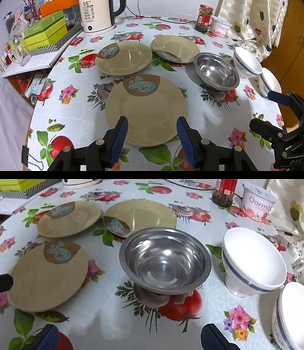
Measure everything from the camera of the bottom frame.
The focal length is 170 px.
The steel bowl seen at (165, 261) width?
A) 275 mm B) 128 mm
Answer: B) 128 mm
